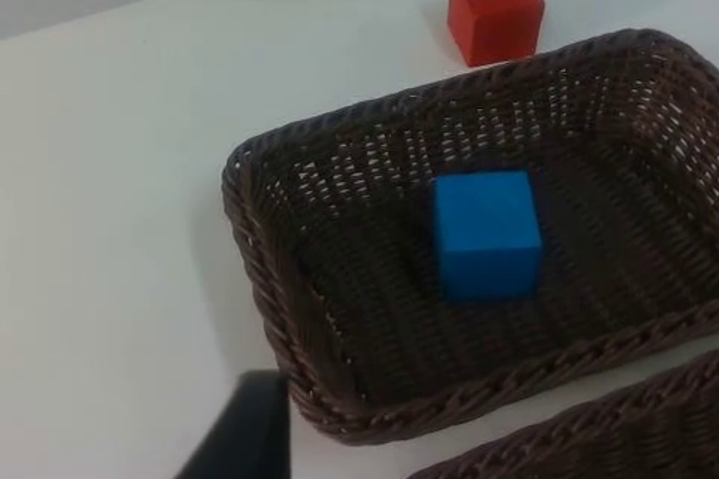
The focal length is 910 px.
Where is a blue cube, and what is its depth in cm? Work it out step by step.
Location: (487, 233)
Edge pixels: (485, 172), (490, 302)
Size in pixels = √((490 - 485)² + (302 - 172)²) = 130 px
Actual size ≈ 7.2 cm
Depth = focal length · actual size / size in pixels = 910 · 7.2 / 130 = 50.4 cm
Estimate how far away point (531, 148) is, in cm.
56.4
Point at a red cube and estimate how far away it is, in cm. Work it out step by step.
Location: (495, 11)
Edge pixels: (448, 21), (543, 3)
Size in pixels = √((543 - 448)² + (21 - 3)²) = 97 px
Actual size ≈ 6.8 cm
Depth = focal length · actual size / size in pixels = 910 · 6.8 / 97 = 63.8 cm
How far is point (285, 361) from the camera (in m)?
0.428
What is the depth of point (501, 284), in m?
0.490
